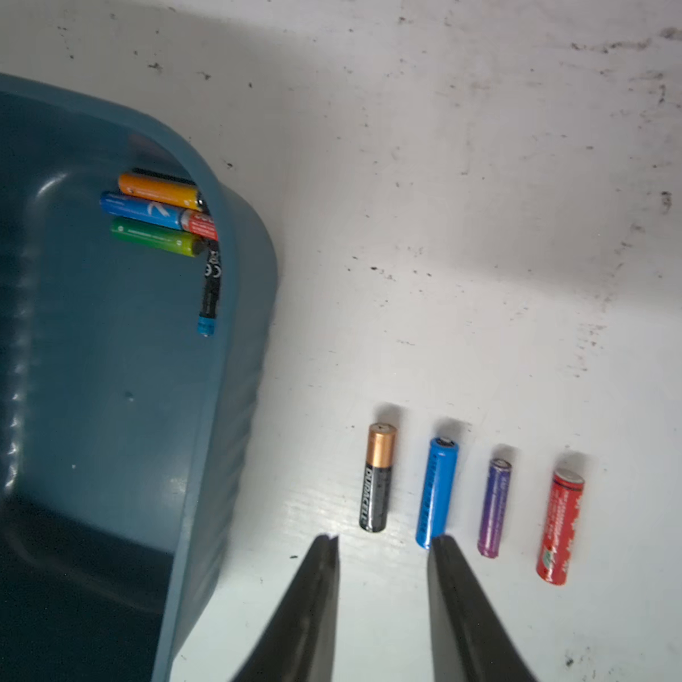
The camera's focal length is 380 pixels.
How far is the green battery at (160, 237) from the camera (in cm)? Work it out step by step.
Actual size ~ 4.8 cm
Edge pixels: (111, 226), (202, 247)
Size in pixels = sqrt((202 - 111)**2 + (247 - 226)**2) = 93 px
Distance from the camera = focal length * actual size / size in pixels = 380 * 4.8 / 93 = 19.6 cm
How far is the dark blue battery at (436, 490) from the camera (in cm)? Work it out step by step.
Actual size ~ 5.1 cm
Edge pixels: (427, 548), (445, 439)
Size in pixels = sqrt((445 - 427)**2 + (548 - 439)**2) = 110 px
Distance from the camera = focal length * actual size / size in pixels = 380 * 5.1 / 110 = 17.6 cm
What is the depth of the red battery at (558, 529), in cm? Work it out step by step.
Actual size ~ 4.9 cm
Edge pixels: (549, 582), (570, 471)
Size in pixels = sqrt((570 - 549)**2 + (582 - 471)**2) = 113 px
Distance from the camera = focal length * actual size / size in pixels = 380 * 4.9 / 113 = 16.5 cm
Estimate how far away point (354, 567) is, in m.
0.202
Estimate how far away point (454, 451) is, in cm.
17.7
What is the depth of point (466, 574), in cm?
7.9
